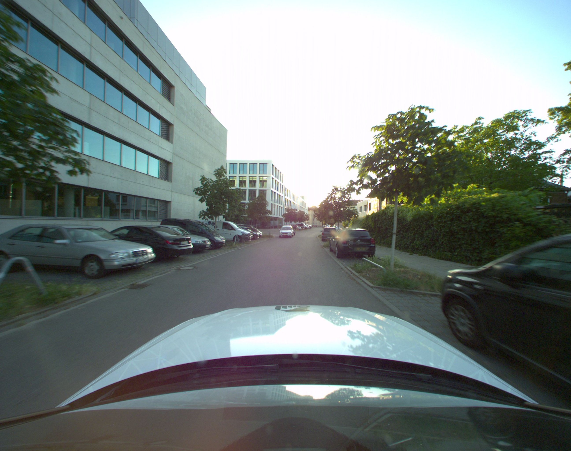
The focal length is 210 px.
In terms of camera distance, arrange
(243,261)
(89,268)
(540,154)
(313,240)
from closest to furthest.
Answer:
(89,268), (243,261), (540,154), (313,240)

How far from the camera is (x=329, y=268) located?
7770 millimetres

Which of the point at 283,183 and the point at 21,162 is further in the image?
the point at 283,183

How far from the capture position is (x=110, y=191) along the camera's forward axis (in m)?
13.4

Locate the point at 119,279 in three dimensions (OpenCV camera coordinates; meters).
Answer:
(-4.81, 1.56, 6.06)

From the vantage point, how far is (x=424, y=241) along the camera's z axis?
10949 millimetres

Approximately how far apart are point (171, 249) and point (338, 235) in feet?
24.4

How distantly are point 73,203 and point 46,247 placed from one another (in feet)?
49.8

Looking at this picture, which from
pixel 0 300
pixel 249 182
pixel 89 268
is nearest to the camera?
pixel 0 300

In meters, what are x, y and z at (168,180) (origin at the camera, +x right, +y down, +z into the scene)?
(-11.04, -3.94, 19.51)

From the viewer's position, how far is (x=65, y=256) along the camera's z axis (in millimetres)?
5934

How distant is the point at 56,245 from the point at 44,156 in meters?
3.14

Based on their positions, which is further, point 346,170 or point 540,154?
point 540,154

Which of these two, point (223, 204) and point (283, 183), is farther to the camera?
point (283, 183)

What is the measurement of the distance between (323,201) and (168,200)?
537 inches

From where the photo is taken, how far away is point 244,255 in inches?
440

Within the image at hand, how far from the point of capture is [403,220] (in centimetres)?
1283

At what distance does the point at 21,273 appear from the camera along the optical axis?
617 centimetres

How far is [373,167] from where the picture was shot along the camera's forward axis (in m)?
5.62

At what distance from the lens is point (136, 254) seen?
656 centimetres

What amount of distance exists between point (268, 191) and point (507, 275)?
5445 centimetres

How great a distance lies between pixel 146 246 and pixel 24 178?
3368 millimetres

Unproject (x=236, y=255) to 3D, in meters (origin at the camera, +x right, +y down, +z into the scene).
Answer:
(-2.82, 1.67, 11.47)
